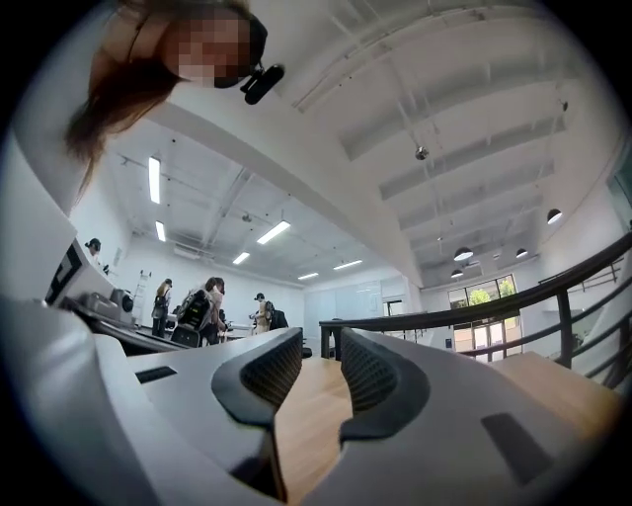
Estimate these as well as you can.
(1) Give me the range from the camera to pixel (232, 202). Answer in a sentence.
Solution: Seen from the camera, pixel (232, 202) lies at a depth of 3390 millimeters.
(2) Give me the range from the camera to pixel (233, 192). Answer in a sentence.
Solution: Seen from the camera, pixel (233, 192) lies at a depth of 3116 millimeters.
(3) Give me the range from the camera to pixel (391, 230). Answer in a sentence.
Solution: Seen from the camera, pixel (391, 230) lies at a depth of 3530 millimeters.
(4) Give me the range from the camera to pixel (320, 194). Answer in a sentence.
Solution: Seen from the camera, pixel (320, 194) lies at a depth of 1496 millimeters.
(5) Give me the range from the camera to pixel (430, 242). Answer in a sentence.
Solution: Seen from the camera, pixel (430, 242) lies at a depth of 5060 millimeters.
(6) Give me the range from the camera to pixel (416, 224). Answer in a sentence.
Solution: Seen from the camera, pixel (416, 224) lies at a depth of 4292 millimeters.
